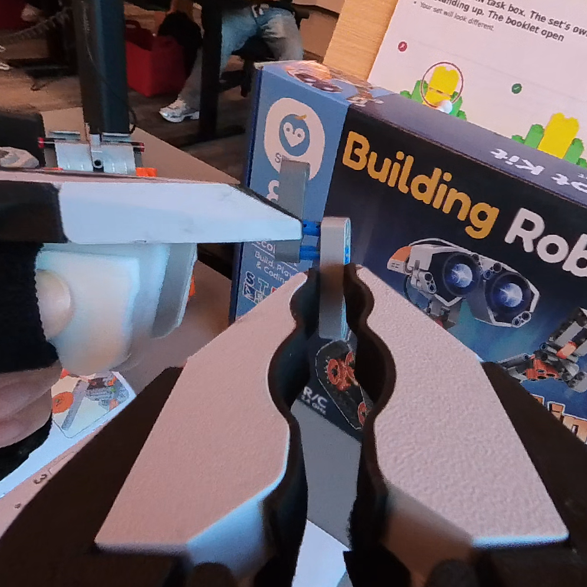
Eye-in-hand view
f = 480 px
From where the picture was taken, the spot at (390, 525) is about 2.7 inches away.
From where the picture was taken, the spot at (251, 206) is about 5.6 inches away.
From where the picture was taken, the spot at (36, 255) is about 5.5 inches away.
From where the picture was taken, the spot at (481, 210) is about 8.8 inches away.
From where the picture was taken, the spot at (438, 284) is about 9.9 inches away.
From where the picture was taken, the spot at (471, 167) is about 8.6 inches away.
